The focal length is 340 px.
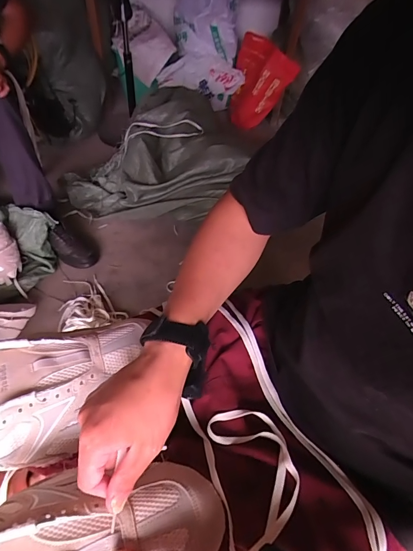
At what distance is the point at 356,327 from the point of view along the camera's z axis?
0.32m

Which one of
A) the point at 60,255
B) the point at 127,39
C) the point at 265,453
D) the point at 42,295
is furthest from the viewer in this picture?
the point at 127,39

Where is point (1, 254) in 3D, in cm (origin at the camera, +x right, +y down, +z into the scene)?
(-63.4, -6.6, 105.4)

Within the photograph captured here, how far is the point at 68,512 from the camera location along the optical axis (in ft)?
0.96

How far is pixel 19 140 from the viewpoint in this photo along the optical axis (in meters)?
1.08

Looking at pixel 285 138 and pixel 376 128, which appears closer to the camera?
pixel 376 128

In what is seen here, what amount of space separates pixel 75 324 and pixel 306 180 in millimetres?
806

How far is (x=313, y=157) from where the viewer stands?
313mm

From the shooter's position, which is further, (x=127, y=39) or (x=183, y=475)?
(x=127, y=39)

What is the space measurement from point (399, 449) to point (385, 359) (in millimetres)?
94

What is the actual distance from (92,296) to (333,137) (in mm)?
960

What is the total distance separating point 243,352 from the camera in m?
0.45

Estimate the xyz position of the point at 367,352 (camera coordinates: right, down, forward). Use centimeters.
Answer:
(14.7, 7.0, 31.1)

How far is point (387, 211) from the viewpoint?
0.25 meters

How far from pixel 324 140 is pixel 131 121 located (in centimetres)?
125.2

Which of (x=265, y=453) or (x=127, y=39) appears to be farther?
(x=127, y=39)

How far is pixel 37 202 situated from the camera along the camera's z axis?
116.9 cm

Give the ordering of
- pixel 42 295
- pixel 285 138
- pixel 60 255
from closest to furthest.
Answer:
pixel 285 138, pixel 42 295, pixel 60 255

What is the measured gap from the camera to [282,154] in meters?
0.33

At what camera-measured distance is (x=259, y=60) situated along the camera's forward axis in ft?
5.40

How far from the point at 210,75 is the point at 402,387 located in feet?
5.96

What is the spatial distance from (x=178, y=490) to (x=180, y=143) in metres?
1.15

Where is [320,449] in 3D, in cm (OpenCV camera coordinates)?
(12.8, 19.5, 38.2)
